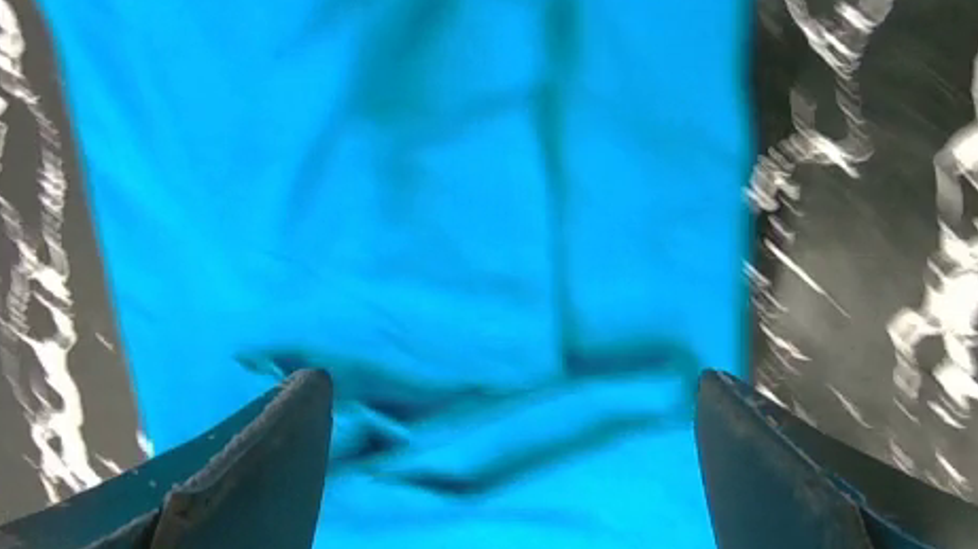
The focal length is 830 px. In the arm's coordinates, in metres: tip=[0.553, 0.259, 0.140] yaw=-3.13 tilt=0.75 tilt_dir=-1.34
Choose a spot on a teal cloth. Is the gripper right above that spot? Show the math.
Teal cloth: pixel (399, 28)
Where the gripper would land: (588, 294)
Offset right in the picture ≈ -0.058 m
Offset up in the picture ≈ 0.083 m
Picture right, in the arm's axes = (cos(yaw), sin(yaw)) = (cos(-3.13), sin(-3.13)) = (-1.000, -0.012)
Picture up, in the arm's axes = (-sin(yaw), cos(yaw)) = (0.012, -1.000)
Move = offset right * picture right + offset up * picture up = -0.058 * (-1.000, -0.012) + 0.083 * (0.012, -1.000) = (0.059, -0.082) m
New position = tip + move = (0.553, 0.259) + (0.059, -0.082) = (0.612, 0.177) m
Length of the move = sqrt(0.059^2 + (-0.082)^2) = 0.101 m
Lined up (within 0.02 m)? 0.101 >= 0.02, so no
